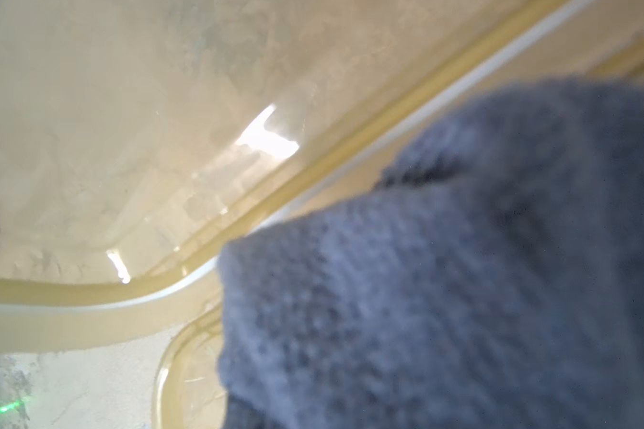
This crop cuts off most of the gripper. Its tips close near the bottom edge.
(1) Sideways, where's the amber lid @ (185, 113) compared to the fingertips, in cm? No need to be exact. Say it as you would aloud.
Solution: left: eight centimetres
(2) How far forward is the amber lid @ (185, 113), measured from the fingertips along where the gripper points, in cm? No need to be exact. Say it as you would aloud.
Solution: twelve centimetres
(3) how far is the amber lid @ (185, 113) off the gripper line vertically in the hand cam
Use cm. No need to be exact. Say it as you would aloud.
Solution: up: six centimetres
